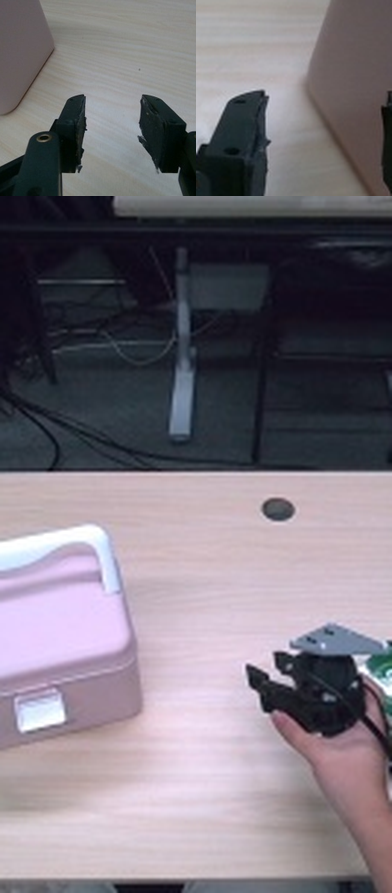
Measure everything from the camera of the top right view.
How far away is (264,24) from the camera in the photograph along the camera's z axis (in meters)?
0.24

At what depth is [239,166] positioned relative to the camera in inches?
2.98

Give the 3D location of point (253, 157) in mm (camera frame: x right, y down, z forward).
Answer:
(-8, 12, 80)

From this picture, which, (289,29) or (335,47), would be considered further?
(289,29)

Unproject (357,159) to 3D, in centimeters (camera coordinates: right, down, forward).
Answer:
(3.1, 3.0, 18.8)

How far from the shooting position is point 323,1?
25.9 cm

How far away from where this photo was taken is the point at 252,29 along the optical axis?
0.23m

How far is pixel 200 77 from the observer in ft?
0.67

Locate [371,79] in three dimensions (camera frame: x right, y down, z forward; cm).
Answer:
(3.3, -0.8, 16.5)

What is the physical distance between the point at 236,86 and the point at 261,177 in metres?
0.12

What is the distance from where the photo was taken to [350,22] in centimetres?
16.8

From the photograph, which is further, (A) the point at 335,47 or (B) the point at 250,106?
(A) the point at 335,47

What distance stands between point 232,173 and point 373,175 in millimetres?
117

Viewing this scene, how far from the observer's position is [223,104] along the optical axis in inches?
7.84

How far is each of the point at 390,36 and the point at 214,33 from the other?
4.59 inches

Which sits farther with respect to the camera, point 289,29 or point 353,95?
point 289,29

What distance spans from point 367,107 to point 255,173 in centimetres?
10.1

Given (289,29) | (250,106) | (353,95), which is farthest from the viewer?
(289,29)

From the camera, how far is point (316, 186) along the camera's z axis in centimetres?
18.3

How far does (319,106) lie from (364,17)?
0.198 feet

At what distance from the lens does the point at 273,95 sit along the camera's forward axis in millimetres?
208

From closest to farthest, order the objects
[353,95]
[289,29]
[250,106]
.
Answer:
[250,106] → [353,95] → [289,29]
